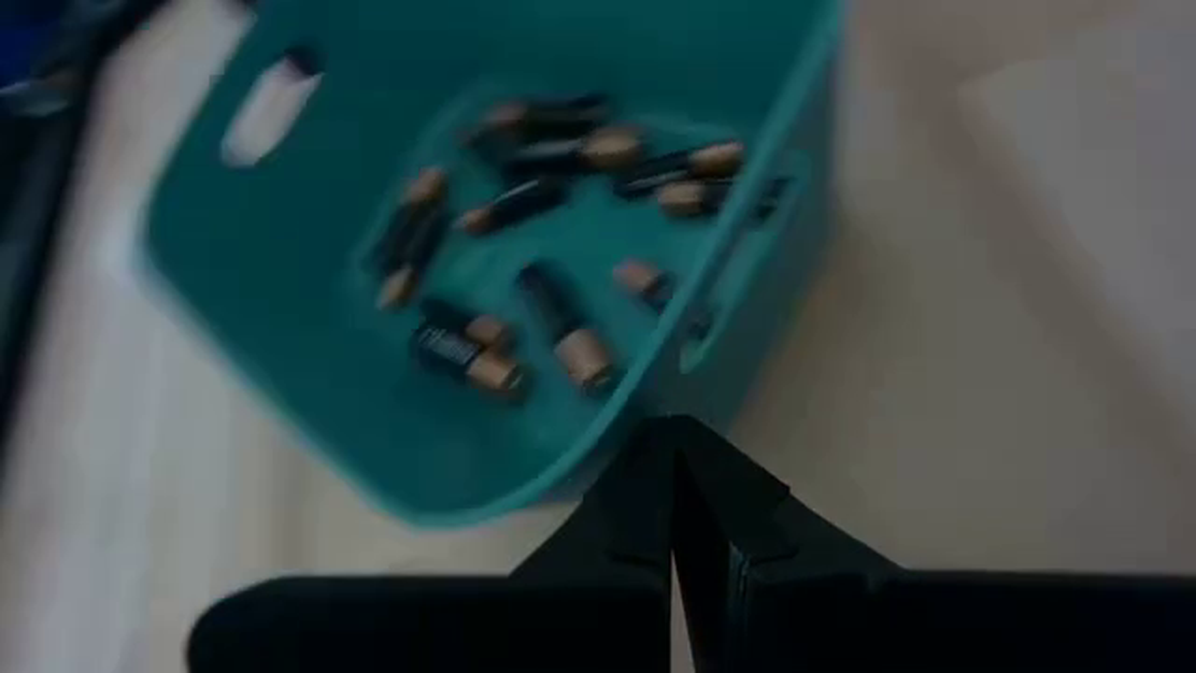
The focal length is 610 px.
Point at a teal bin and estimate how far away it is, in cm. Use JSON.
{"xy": [712, 68], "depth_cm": 17.4}
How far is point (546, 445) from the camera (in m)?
0.183
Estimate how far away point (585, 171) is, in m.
0.211
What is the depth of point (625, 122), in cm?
21.1
